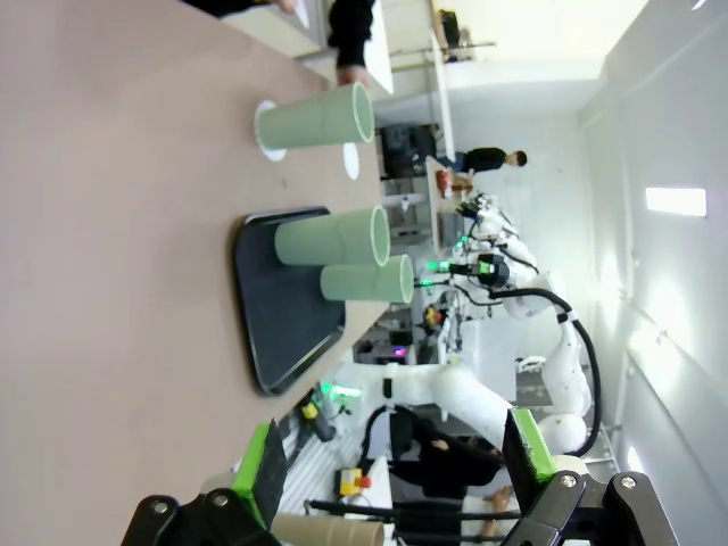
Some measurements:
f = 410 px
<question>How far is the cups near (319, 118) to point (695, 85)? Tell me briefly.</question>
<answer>I'd say 306cm.</answer>
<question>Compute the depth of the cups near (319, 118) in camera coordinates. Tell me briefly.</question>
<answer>Looks like 55cm.</answer>
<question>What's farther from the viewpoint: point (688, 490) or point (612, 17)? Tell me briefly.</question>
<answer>Point (612, 17) sits farther back.</answer>
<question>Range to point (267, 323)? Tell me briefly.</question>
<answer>The camera is 59cm from point (267, 323).</answer>
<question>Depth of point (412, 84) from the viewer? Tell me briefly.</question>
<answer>About 367cm from the camera.</answer>
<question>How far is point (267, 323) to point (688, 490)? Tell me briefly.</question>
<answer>The distance is about 361cm.</answer>
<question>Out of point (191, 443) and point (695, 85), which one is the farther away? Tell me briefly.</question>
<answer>Probably point (695, 85).</answer>
